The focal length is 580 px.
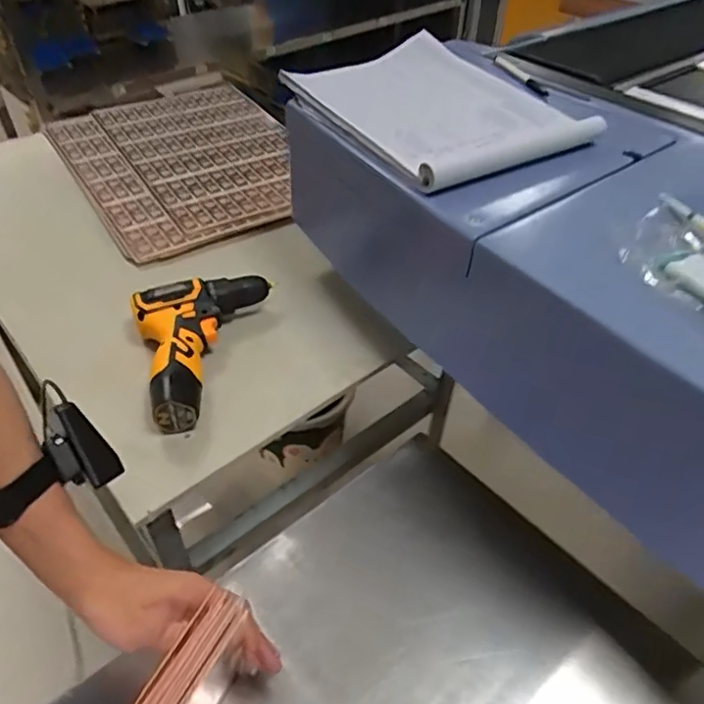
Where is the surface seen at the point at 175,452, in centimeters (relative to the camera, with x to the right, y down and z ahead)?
(-17.4, 9.9, 57.6)

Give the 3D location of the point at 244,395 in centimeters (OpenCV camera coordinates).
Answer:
(-12.0, 4.9, 65.1)

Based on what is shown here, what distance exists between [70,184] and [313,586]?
2.446ft

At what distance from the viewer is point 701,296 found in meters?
0.423

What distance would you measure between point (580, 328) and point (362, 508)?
0.326 meters

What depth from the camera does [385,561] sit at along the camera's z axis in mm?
587

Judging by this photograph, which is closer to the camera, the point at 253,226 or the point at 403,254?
the point at 403,254

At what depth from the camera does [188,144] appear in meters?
1.033

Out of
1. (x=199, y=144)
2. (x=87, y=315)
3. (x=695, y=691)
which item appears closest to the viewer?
(x=695, y=691)

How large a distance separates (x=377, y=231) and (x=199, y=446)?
0.276 m

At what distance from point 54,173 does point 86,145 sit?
0.091 meters

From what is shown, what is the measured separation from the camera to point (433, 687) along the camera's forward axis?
493mm

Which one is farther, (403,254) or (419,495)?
(419,495)

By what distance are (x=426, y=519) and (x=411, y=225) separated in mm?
307

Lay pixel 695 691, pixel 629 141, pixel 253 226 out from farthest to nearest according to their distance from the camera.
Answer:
pixel 253 226
pixel 629 141
pixel 695 691

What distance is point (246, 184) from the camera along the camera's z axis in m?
0.936

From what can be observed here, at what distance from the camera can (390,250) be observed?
558mm

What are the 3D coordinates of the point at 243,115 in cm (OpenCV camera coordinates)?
(-21.3, -46.4, 114.6)

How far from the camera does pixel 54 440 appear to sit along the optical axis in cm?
43.5

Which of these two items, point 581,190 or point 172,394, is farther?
point 172,394

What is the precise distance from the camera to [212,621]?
0.373 meters

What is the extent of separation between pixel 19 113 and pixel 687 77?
2056mm

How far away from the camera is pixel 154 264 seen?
783mm
